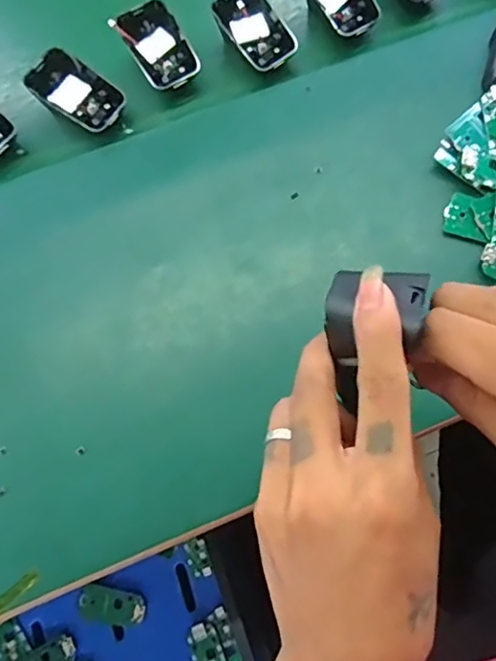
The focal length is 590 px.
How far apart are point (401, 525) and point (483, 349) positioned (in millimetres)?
71

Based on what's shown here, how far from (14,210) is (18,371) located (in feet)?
0.432

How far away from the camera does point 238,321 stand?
42.5 cm

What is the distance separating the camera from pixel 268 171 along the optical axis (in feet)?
1.475

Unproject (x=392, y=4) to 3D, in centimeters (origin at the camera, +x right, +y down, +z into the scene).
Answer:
(13.0, -29.2, 50.5)

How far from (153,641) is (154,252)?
0.377m

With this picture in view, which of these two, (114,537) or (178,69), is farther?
(178,69)

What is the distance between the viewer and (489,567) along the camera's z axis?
1.792 feet

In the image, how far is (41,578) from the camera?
1.284ft

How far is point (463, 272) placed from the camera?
408 millimetres

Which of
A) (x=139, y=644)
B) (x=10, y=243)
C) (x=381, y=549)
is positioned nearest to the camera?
(x=381, y=549)

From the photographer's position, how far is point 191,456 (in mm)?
413

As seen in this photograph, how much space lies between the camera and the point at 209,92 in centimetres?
49.7

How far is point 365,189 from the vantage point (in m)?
0.438

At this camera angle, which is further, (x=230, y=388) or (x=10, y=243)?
(x=10, y=243)

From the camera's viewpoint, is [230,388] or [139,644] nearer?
[230,388]

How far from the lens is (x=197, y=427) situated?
16.43 inches

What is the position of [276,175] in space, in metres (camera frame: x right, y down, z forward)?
(0.024, -0.120, 0.448)

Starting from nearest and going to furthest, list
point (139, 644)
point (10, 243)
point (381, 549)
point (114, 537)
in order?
point (381, 549), point (114, 537), point (10, 243), point (139, 644)

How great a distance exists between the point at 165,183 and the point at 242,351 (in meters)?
0.145

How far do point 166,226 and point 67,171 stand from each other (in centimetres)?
10.3

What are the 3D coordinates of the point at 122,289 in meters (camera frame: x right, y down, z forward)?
(-0.089, -0.030, 0.442)

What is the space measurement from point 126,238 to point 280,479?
0.903 feet
